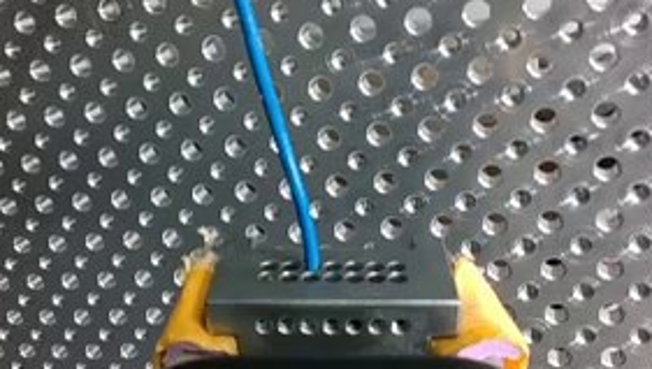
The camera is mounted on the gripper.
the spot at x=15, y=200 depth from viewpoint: 325 millimetres
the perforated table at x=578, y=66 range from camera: 240 millimetres
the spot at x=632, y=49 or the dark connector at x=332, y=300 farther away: the spot at x=632, y=49
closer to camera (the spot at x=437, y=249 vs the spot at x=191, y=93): the spot at x=437, y=249
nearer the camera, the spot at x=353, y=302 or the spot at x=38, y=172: the spot at x=353, y=302
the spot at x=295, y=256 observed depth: 125 millimetres
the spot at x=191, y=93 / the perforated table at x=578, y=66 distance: 146 millimetres
